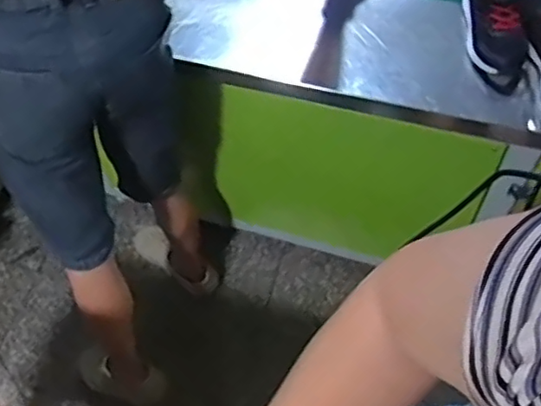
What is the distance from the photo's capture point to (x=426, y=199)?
45.27 inches

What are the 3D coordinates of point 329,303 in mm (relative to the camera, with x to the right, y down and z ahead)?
(149, 251, 1558)

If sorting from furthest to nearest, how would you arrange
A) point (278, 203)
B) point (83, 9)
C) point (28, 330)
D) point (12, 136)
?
1. point (28, 330)
2. point (278, 203)
3. point (12, 136)
4. point (83, 9)

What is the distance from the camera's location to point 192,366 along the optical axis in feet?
4.54

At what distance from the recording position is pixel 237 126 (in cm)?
115.7

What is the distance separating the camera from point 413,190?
3.750 feet

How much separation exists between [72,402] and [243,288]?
1.600 feet

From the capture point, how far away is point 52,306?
5.158 ft

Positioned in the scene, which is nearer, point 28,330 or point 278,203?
point 278,203

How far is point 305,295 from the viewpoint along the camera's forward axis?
157.6 cm

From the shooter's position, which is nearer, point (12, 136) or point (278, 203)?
point (12, 136)

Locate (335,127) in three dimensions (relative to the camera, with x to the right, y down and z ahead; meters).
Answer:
(0.113, -0.130, 1.051)

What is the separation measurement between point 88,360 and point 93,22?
85.7 cm

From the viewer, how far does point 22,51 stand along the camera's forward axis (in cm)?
76.7

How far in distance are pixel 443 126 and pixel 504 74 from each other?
0.12 meters

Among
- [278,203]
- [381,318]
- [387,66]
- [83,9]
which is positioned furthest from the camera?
[278,203]

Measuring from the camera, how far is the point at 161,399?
1.37m

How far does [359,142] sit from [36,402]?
1.00m

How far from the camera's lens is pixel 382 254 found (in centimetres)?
138.7

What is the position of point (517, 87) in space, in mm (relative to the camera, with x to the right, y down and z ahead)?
(387, -181, 947)

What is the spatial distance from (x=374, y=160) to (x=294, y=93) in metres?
0.21

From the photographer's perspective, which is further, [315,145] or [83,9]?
[315,145]

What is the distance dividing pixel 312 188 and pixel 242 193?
0.18 metres
